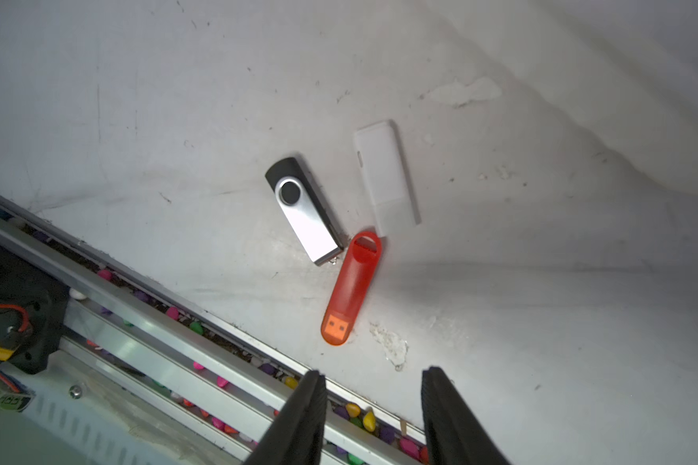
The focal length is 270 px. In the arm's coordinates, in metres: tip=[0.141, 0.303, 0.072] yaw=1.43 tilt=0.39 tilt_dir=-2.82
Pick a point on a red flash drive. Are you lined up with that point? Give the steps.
Red flash drive: at (351, 287)
Where the gripper would land: (391, 317)
Gap right in the image ≈ -0.021 m
Gap up in the image ≈ 0.017 m
Image right, in the arm's axes = (cos(yaw), sin(yaw)) = (cos(1.43), sin(1.43)) = (0.140, 0.990)
Image up, in the arm's axes = (-sin(yaw), cos(yaw)) = (-0.990, 0.140)
Move = gap right × image right + gap up × image up = -0.021 × (0.140, 0.990) + 0.017 × (-0.990, 0.140) = (-0.020, -0.018) m
New position = tip + move = (0.141, 0.303) + (-0.020, -0.018) = (0.121, 0.285) m
Distance to move = √((-0.020)² + (-0.018)²) = 0.027 m
Lined up (within 0.02 m)? 0.027 ≥ 0.02, so no
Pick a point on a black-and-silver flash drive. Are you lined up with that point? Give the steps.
Black-and-silver flash drive: at (304, 209)
Where the gripper would land: (391, 317)
Gap right in the image ≈ -0.045 m
Gap up in the image ≈ 0.056 m
Image right, in the arm's axes = (cos(yaw), sin(yaw)) = (cos(1.43), sin(1.43)) = (0.140, 0.990)
Image up, in the arm's axes = (-sin(yaw), cos(yaw)) = (-0.990, 0.140)
Move = gap right × image right + gap up × image up = -0.045 × (0.140, 0.990) + 0.056 × (-0.990, 0.140) = (-0.062, -0.037) m
New position = tip + move = (0.141, 0.303) + (-0.062, -0.037) = (0.079, 0.266) m
Distance to move = √((-0.062)² + (-0.037)²) = 0.072 m
Lined up (within 0.02 m)? 0.072 ≥ 0.02, so no
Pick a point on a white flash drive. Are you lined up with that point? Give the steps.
White flash drive: at (387, 176)
Where the gripper would land: (391, 317)
Gap right in the image ≈ -0.002 m
Gap up in the image ≈ 0.071 m
Image right, in the arm's axes = (cos(yaw), sin(yaw)) = (cos(1.43), sin(1.43)) = (0.140, 0.990)
Image up, in the arm's axes = (-sin(yaw), cos(yaw)) = (-0.990, 0.140)
Move = gap right × image right + gap up × image up = -0.002 × (0.140, 0.990) + 0.071 × (-0.990, 0.140) = (-0.071, 0.008) m
New position = tip + move = (0.141, 0.303) + (-0.071, 0.008) = (0.070, 0.311) m
Distance to move = √((-0.071)² + 0.008²) = 0.071 m
Lined up (within 0.02 m)? 0.071 ≥ 0.02, so no
